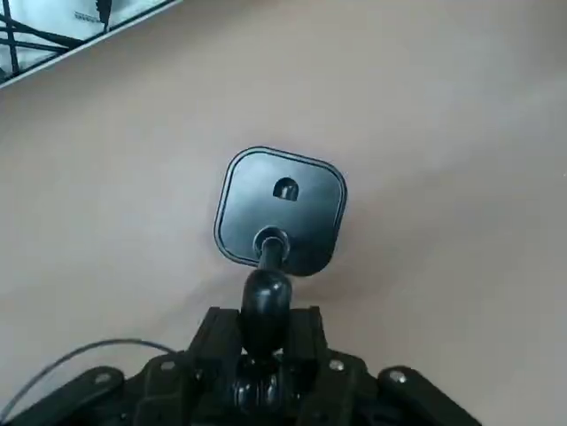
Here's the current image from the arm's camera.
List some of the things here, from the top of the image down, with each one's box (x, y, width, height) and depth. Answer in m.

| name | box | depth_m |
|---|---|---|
| black cable | [0, 13, 83, 36] | 0.351 |
| black cable | [0, 338, 177, 88] | 0.364 |

